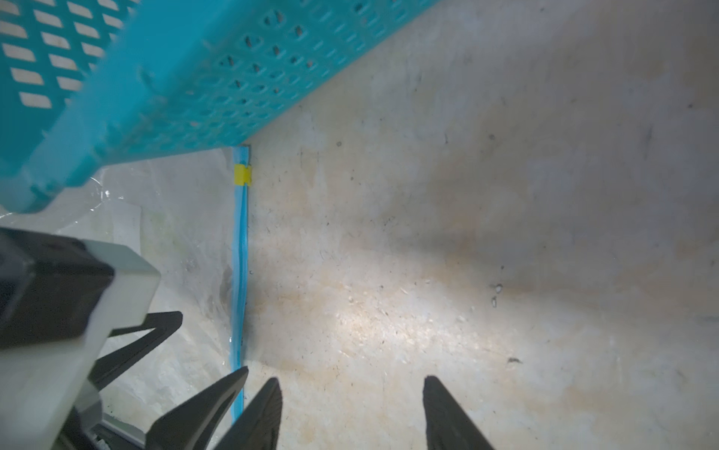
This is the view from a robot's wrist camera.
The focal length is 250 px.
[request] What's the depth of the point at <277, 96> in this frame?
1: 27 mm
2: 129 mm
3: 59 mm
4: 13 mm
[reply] 2
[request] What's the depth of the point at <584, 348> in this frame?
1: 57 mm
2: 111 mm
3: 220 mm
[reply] 2
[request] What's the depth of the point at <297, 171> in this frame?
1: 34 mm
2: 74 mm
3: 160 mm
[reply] 3
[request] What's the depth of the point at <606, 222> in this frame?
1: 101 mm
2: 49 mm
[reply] 1
